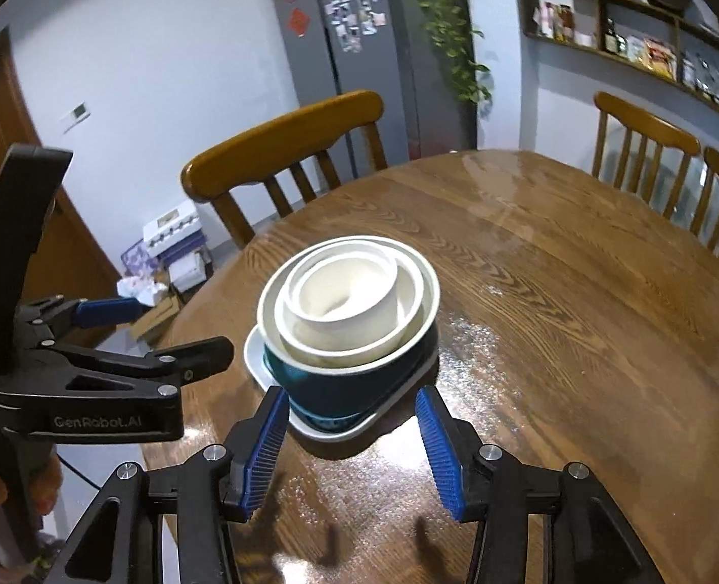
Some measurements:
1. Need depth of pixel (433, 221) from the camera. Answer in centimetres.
36.5 centimetres
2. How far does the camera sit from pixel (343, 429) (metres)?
0.186 metres
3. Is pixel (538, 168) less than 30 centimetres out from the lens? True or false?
false
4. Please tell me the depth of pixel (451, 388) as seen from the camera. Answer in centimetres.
21.2 centimetres
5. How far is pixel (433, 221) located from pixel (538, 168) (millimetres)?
275 millimetres
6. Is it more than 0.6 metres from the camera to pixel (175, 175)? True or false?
true
